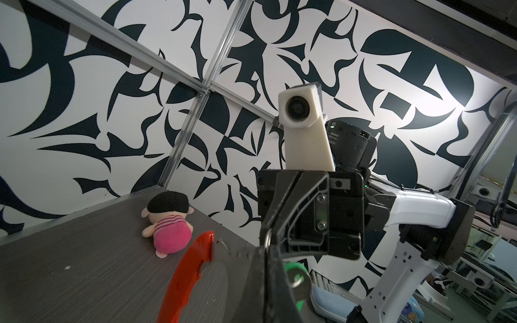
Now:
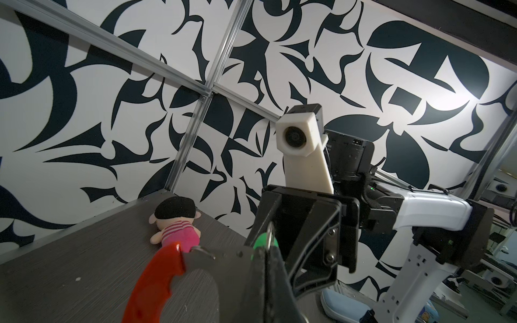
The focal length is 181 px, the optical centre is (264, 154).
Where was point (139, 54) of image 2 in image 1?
[138, 48]
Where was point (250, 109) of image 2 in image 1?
[246, 108]
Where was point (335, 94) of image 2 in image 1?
[329, 97]
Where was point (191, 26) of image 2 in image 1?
[191, 24]
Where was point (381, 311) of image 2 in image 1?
[368, 306]
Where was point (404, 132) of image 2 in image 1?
[394, 135]
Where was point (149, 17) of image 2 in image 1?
[150, 12]
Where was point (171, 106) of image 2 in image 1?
[168, 101]
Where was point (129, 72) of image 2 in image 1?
[127, 65]
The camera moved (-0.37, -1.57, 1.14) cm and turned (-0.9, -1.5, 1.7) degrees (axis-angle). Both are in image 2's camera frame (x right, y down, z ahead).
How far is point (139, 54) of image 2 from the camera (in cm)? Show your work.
In image 1: (138, 48)
Lens distortion: small, but non-square pixels can throw off triangulation
Depth by eye ≈ 40.0 cm
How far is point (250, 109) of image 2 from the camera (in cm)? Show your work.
In image 1: (246, 108)
Lens distortion: small
With the camera's turn undone = (246, 108) rotated by (0.9, 1.5, -1.7) degrees = (249, 106)
Shift in y = 106 − 109 = -3 px, too small to triangulate
Depth by eye ≈ 72.1 cm
